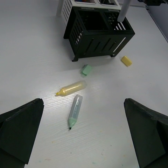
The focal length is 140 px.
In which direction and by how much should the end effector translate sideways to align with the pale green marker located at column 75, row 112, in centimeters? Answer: Left: 3.2cm
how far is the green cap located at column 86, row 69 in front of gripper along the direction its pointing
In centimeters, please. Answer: Approximately 24.5cm
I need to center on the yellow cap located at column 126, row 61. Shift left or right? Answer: Right
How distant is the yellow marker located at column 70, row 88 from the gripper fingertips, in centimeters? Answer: Approximately 26.4cm
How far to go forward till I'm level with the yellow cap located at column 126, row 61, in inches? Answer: Approximately 13.2in
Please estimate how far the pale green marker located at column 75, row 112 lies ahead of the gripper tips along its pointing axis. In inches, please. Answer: Approximately 4.1in
